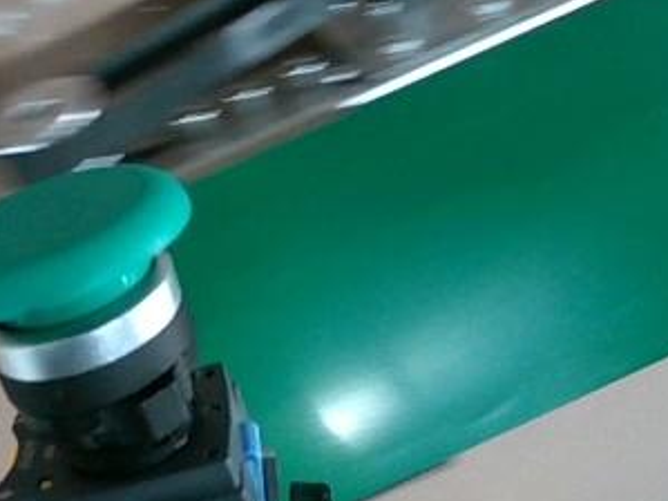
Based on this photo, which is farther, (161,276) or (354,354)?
(354,354)

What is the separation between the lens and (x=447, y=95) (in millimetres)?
218

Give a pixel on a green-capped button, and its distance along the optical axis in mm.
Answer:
[106,385], 113 mm

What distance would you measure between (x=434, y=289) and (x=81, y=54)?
0.12 m

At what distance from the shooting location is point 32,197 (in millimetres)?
129

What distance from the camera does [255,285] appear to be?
9.17 inches

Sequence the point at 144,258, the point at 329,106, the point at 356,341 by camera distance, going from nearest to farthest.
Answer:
the point at 144,258 < the point at 329,106 < the point at 356,341

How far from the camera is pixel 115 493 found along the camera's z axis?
0.393 feet

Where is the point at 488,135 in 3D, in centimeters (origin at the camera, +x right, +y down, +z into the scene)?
(4.0, -3.0, 23.0)

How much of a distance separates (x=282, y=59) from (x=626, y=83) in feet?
0.30

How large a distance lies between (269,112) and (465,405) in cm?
13.0

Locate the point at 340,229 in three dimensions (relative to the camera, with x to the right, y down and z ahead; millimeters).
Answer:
(1, -6, 231)

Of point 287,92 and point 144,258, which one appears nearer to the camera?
point 144,258

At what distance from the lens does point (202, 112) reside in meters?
0.21

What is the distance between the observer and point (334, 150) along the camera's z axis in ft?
0.71

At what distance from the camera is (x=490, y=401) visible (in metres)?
0.29

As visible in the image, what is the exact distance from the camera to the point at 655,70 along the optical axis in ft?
0.78
